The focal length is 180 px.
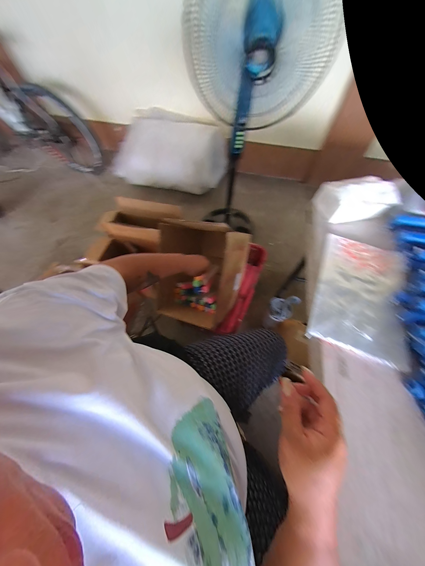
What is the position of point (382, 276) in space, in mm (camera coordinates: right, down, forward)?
(352, -13, 376)

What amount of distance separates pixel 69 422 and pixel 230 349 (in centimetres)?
37.5

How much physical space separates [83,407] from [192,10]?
0.86m

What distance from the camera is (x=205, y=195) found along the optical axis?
5.438ft

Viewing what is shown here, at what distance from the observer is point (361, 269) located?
1.256ft

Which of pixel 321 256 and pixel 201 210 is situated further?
pixel 201 210

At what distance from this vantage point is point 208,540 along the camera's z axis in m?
0.15

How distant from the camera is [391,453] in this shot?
0.839ft

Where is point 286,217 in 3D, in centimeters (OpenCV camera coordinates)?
(56.4, -49.9, 138.3)

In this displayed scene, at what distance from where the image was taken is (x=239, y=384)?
44.3 cm

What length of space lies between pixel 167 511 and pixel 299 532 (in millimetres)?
129

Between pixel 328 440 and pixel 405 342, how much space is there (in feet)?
0.82

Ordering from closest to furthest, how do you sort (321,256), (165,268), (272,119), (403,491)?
(403,491)
(321,256)
(165,268)
(272,119)

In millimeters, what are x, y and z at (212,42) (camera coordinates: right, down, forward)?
(1, -703, 531)

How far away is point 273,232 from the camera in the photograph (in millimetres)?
1414

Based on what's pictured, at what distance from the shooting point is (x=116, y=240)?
115.0 centimetres

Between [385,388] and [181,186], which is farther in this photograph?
[181,186]

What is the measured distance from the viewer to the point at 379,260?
38.9cm

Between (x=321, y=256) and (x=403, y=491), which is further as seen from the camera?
(x=321, y=256)

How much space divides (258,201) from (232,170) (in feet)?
2.25

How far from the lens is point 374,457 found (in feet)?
0.84

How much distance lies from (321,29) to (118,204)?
1.19 meters

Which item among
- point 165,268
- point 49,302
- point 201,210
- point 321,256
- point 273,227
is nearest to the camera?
point 49,302
